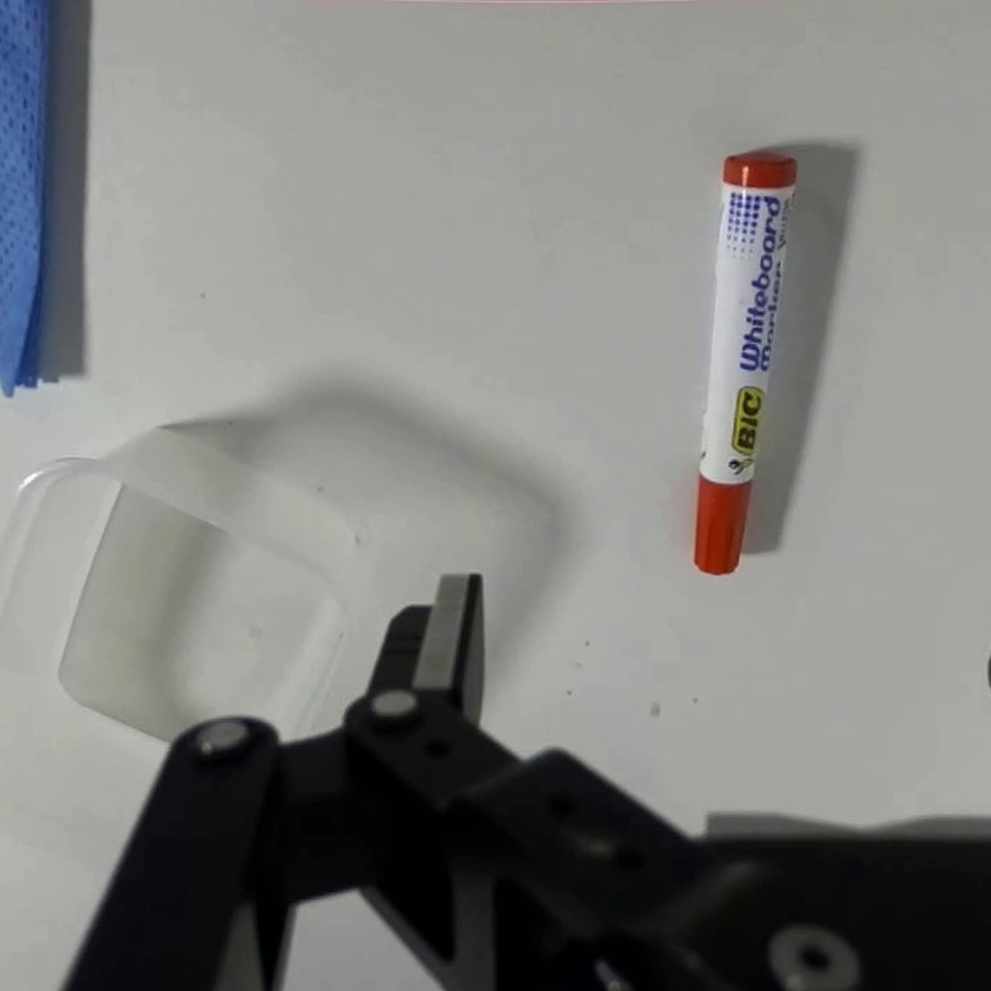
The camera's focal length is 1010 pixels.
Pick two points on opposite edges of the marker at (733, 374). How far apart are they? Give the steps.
Real span: about 13.6 cm
Edge pixels: (709, 573), (762, 151)
Apparent span = sqrt((762 - 709)^2 + (573 - 151)^2) = 425 px
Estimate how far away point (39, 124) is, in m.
0.285
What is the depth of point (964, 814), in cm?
40.7
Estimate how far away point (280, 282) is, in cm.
31.2
